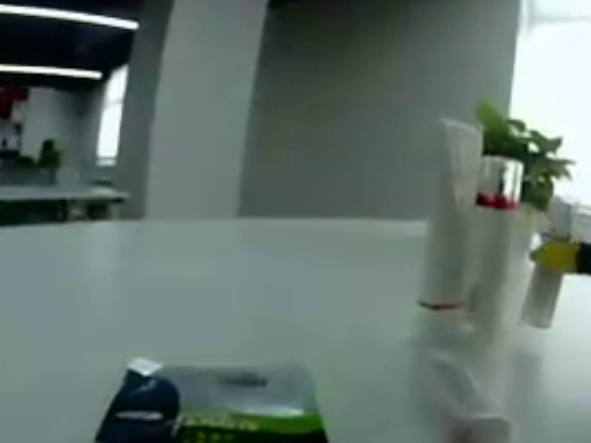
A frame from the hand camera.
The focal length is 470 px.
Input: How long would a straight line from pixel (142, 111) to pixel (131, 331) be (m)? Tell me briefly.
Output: Somewhere around 2.72 m.
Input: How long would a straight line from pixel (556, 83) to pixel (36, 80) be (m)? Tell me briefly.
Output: Somewhere around 5.06 m.
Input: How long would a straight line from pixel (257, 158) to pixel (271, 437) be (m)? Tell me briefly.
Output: Somewhere around 3.65 m.
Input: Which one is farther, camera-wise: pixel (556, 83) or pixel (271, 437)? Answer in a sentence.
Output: Pixel (556, 83) is more distant.
